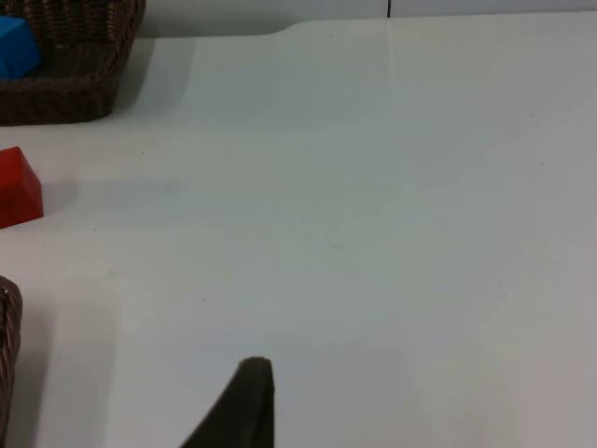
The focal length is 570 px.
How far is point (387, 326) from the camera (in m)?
0.442
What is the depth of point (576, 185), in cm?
52.8
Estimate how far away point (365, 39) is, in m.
0.700
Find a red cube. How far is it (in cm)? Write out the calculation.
Position in the image: (18, 189)
Endpoints: (21, 150), (21, 222)
Span in pixels = 222 - 150 = 72 px
True span ~ 6.6 cm
Distance = focal length * true span / span in pixels = 570 * 6.6 / 72 = 52.2 cm
